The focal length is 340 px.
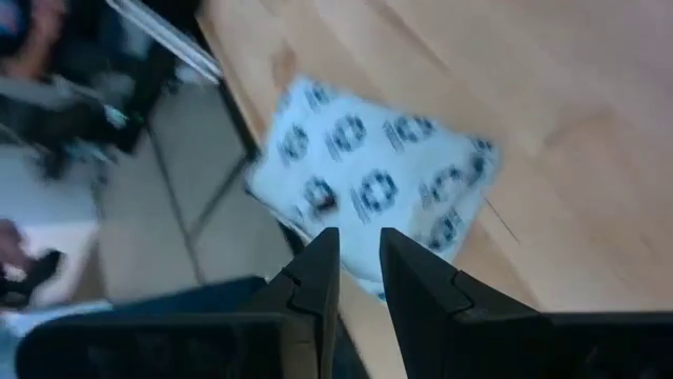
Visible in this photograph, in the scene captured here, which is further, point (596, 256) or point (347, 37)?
point (347, 37)

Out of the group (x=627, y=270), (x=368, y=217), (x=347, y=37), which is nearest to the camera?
(x=627, y=270)

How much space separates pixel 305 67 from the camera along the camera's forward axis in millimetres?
322

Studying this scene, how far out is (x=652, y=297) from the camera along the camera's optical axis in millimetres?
154

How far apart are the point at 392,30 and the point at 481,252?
17.2 cm

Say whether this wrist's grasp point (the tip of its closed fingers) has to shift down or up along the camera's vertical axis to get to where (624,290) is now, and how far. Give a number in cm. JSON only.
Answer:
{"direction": "down", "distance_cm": 2.9}

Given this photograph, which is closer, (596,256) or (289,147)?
(596,256)

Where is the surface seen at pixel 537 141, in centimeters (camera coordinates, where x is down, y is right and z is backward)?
(-2.7, 11.1, -18.8)

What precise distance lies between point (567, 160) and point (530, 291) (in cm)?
7.3

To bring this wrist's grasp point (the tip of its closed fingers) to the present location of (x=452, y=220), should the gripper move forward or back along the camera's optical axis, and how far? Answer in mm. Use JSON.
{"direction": "forward", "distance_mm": 101}

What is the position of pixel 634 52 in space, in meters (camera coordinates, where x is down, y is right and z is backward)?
(-0.066, 0.143, -0.163)

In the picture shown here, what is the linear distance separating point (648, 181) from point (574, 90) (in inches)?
2.23

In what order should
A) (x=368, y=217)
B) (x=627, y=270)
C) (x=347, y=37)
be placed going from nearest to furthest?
(x=627, y=270) → (x=368, y=217) → (x=347, y=37)

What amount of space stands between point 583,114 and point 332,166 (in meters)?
0.15

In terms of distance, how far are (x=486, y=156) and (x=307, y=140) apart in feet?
0.41

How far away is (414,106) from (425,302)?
0.19 meters

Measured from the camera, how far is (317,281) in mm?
70

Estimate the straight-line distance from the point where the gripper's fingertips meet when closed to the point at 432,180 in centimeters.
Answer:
9.9

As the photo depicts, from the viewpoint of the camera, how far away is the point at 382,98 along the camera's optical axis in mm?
262

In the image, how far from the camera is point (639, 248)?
0.518ft

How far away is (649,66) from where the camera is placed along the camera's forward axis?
159 millimetres

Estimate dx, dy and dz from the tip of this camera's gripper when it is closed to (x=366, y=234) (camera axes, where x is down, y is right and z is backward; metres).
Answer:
(0.009, 0.008, -0.104)

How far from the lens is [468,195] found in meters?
0.21

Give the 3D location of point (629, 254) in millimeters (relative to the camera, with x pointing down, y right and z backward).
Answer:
(30, 138, -160)

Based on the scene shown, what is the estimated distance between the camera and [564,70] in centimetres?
18.2

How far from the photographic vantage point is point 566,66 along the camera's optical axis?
18.1cm
